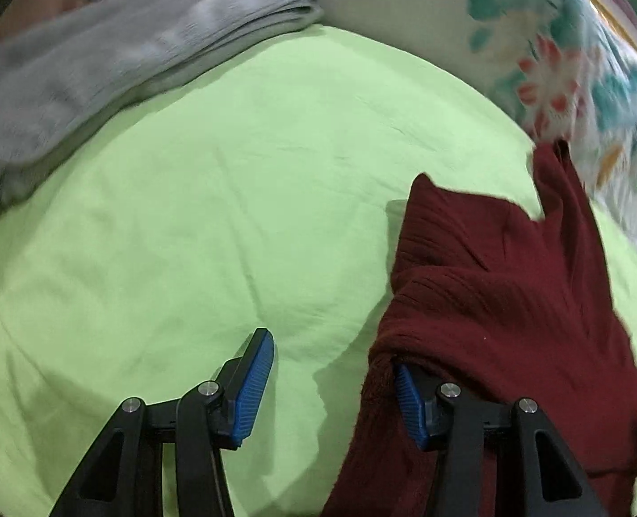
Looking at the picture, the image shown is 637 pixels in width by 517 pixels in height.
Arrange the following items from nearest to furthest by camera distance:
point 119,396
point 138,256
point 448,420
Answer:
point 448,420 < point 119,396 < point 138,256

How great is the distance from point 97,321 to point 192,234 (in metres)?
0.070

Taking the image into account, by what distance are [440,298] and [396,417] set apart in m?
0.062

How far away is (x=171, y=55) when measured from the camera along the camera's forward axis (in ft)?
0.574

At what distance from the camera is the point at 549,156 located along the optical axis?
287 mm

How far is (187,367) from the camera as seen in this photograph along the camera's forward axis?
0.339ft

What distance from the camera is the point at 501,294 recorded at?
13.1 centimetres

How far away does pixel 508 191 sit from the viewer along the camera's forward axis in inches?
9.89

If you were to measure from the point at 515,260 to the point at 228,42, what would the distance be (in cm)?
36.0

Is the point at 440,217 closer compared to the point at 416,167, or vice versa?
the point at 440,217

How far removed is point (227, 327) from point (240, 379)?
4.0 centimetres

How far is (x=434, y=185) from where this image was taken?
181 mm

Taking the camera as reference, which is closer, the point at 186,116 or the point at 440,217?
the point at 440,217

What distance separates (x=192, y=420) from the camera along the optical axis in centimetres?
6.1

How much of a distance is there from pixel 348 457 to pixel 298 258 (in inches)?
4.05

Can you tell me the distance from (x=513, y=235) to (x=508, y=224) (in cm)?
1.1

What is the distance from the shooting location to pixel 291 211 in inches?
6.38

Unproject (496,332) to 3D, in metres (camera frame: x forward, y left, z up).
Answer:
(0.131, -0.103, -0.043)

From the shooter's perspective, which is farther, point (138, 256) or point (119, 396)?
point (138, 256)

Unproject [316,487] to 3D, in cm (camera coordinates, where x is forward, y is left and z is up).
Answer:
(8.8, 0.2, -9.8)

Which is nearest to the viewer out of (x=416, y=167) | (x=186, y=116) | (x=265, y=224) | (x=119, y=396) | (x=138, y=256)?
(x=119, y=396)

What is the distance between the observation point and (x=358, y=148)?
209mm

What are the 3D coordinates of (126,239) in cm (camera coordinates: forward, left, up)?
(12.5, 10.6, 1.1)
